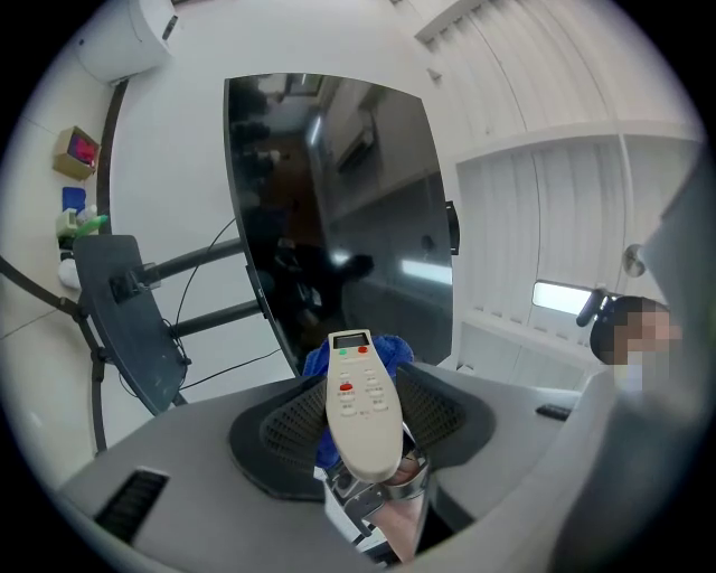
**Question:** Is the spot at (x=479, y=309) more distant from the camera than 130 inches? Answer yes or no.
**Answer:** no

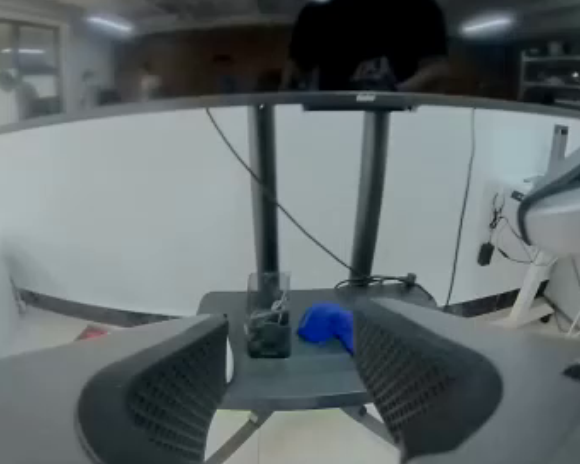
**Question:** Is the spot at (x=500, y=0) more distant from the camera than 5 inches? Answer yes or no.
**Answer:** yes

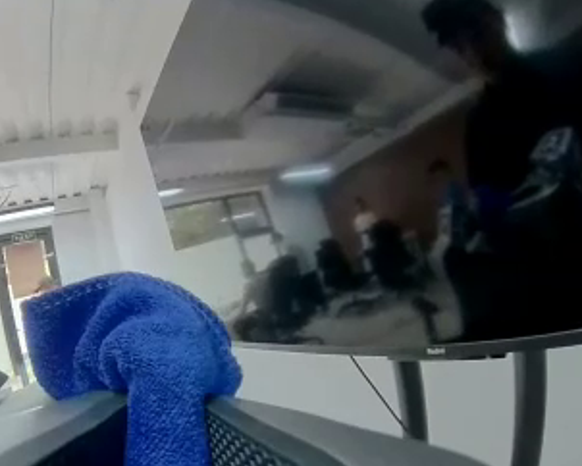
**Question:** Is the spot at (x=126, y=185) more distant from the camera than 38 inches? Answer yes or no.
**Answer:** yes

